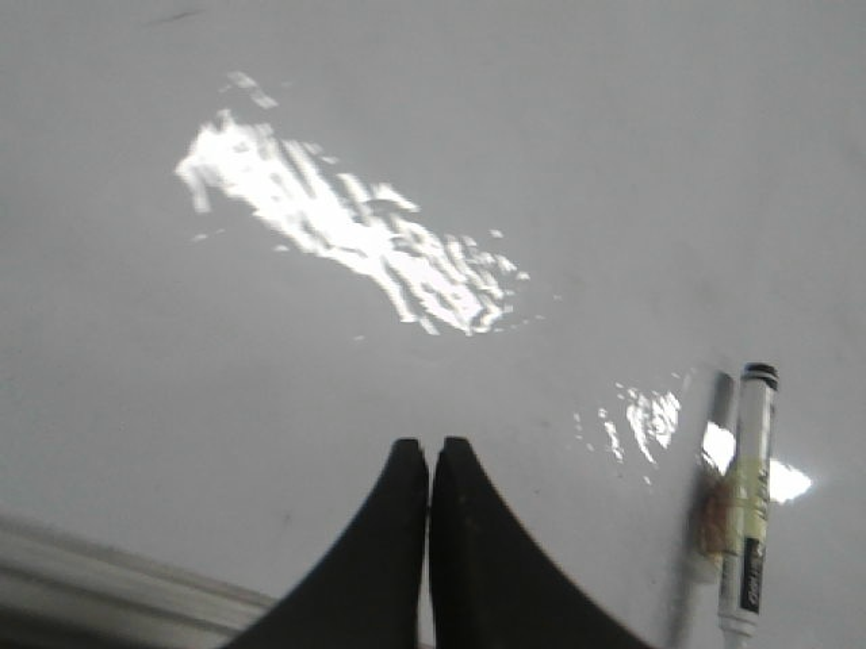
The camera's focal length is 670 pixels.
Need the left-right offset of the rail at (x=123, y=596) wrt the fingertips. Measure in inches. 3.0 left
Which way is the marker at (x=747, y=509) from the fingertips, left or right, and how far in inches? 5.2 right
by how far is the marker at (x=747, y=509) above or below the gripper axis in the wrist cam image
Measure in inches. 4.3 down
